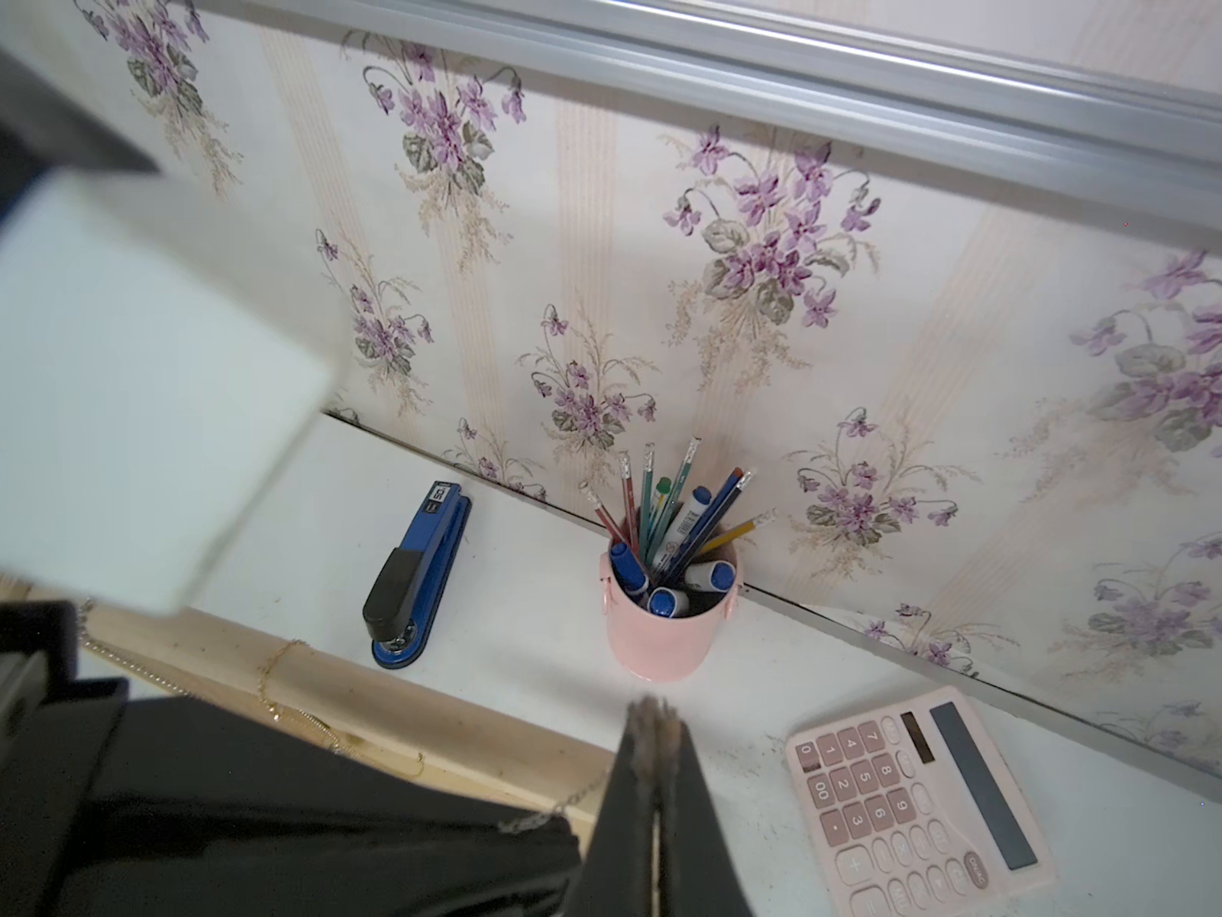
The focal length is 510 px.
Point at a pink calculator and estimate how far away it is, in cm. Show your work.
Location: (920, 819)
Opposite edges: (813, 844), (1013, 780)
Span in pixels = √((1013 − 813)² + (844 − 780)²) = 210 px
Real span ≈ 14.8 cm
Depth = focal length × real span / span in pixels = 510 × 14.8 / 210 = 35.9 cm
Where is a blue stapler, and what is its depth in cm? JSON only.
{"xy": [401, 606], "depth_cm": 38.9}
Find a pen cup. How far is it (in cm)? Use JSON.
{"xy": [661, 647], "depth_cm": 37.0}
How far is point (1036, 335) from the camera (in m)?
0.278
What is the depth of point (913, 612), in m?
0.454
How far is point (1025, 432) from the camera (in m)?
0.316
